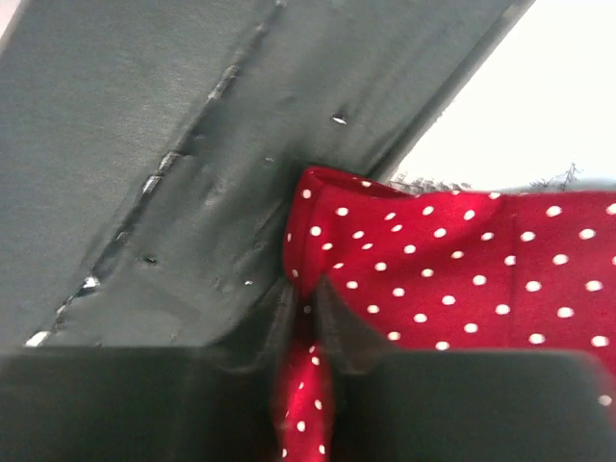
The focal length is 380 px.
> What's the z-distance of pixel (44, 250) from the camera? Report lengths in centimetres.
13.5 cm.
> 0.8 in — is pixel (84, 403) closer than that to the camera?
No.
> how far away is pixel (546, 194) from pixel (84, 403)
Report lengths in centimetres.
14.5 cm.
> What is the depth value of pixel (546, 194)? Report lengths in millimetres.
130 mm.
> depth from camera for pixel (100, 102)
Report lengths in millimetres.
120 mm.
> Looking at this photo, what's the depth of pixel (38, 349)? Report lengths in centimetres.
3.5 cm.
